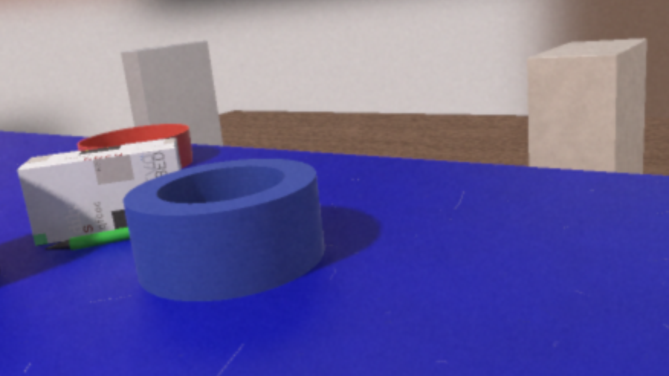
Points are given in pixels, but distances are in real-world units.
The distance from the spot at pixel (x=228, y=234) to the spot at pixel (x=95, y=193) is 0.17 metres.
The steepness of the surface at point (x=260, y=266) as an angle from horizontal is 90°.
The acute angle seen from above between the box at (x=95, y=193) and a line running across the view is 13°.
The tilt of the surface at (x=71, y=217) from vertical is 0°.
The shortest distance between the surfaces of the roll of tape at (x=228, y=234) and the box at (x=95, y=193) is 0.03 metres.
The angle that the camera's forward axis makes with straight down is 74°.
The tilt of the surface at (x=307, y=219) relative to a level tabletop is 90°.
